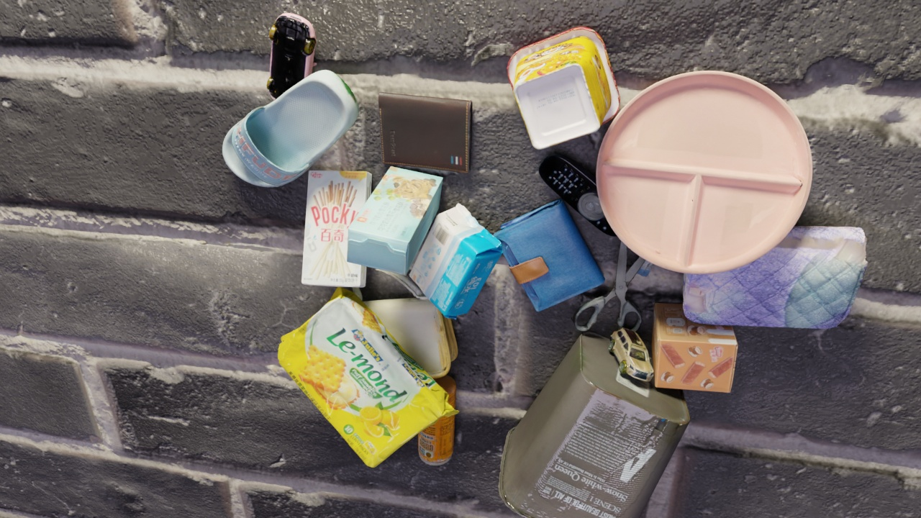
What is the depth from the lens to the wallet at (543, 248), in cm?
88.4
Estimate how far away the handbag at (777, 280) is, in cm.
80.3
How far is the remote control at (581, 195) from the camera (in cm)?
83.3
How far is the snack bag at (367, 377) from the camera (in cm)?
93.9
